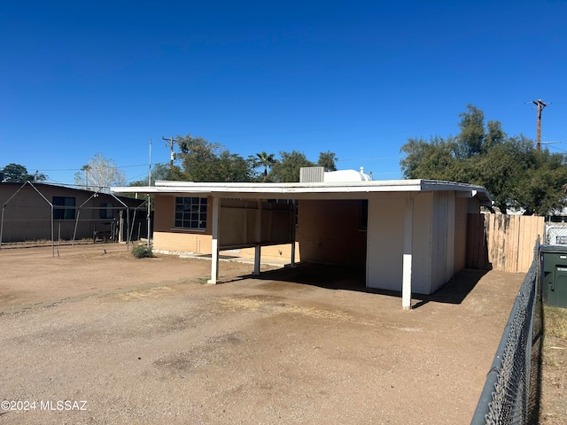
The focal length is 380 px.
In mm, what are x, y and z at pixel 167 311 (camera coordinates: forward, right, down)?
(7094, -2159, 1845)

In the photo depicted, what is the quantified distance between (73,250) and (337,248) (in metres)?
12.3

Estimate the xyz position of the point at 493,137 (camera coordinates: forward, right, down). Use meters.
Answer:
(25.05, 13.87, -4.94)

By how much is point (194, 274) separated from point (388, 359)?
783cm

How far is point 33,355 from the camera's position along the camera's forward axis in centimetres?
482

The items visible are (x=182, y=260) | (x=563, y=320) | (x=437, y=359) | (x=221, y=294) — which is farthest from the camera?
(x=182, y=260)

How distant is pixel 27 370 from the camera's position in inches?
171

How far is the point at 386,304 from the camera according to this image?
8.03m

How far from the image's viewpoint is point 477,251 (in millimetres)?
13414

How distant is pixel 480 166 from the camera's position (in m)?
19.3

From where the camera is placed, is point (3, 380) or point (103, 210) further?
point (103, 210)

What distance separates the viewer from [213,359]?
15.7ft

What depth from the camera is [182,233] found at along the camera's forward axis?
1655 cm

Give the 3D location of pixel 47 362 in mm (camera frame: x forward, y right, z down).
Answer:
(4582, -2848, 1811)

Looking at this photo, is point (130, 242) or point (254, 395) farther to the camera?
point (130, 242)

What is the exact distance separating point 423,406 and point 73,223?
76.2 ft

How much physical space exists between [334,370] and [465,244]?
421 inches

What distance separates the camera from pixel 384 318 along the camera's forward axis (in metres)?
6.92

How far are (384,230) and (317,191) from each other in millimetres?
2433

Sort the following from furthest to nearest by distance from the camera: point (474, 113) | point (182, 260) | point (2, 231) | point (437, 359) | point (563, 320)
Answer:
1. point (474, 113)
2. point (2, 231)
3. point (182, 260)
4. point (563, 320)
5. point (437, 359)

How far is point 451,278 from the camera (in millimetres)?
11188

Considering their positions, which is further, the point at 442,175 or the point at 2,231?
the point at 442,175

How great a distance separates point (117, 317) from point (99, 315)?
38 cm
